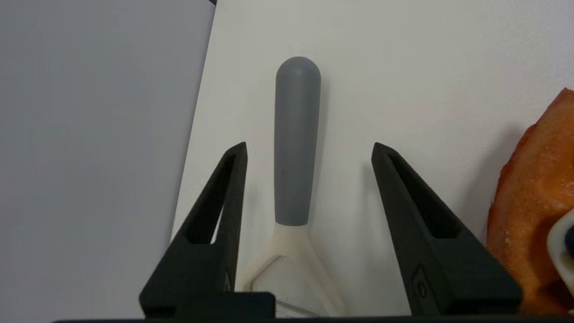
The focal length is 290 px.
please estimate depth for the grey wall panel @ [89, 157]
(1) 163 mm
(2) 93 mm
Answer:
1
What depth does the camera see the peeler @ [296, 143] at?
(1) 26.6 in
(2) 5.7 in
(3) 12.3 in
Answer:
2
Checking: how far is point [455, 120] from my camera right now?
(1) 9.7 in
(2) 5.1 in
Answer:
2
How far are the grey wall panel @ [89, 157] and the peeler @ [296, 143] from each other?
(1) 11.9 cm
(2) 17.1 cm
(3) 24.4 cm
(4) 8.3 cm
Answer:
1
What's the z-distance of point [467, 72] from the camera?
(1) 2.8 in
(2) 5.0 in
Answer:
2
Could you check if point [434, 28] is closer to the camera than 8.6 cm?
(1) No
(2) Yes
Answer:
1
